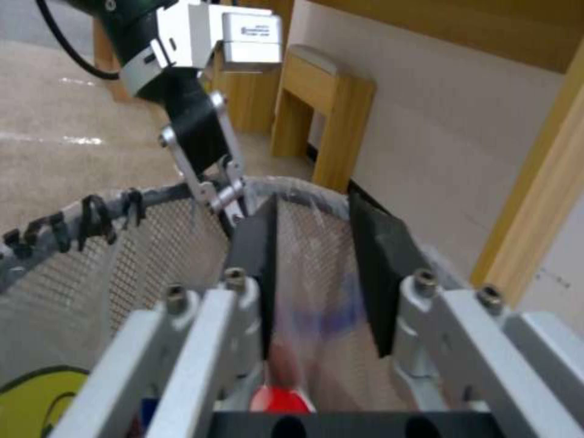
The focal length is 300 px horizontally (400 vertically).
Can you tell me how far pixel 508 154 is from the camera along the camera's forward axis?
0.84 meters

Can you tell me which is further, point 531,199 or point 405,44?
point 405,44

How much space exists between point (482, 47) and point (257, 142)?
100.7 cm

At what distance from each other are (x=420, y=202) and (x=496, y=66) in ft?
1.23

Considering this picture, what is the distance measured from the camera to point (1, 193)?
734 millimetres

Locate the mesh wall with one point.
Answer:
[91, 262]

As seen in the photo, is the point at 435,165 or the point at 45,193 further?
the point at 435,165

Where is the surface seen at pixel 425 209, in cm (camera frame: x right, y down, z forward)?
(46.5, -2.2, 104.3)

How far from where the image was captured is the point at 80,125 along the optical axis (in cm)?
114.2

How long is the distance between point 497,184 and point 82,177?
4.006 ft

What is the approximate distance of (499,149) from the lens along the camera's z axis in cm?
85.3

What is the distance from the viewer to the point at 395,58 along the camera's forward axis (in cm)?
111.9

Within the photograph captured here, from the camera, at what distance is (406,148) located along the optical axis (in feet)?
3.58

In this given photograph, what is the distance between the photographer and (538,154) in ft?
1.19

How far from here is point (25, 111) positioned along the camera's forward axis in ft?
3.63

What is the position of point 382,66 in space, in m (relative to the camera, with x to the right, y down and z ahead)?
(0.350, -0.447, 1.167)

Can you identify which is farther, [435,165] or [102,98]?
[102,98]

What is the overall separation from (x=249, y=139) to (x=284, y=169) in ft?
1.03
